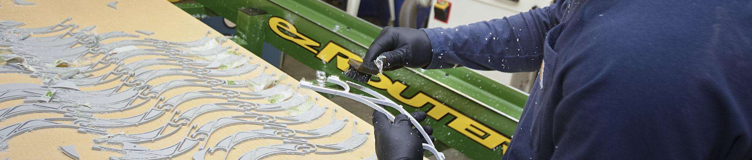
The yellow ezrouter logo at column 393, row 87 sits 1376mm from the camera.
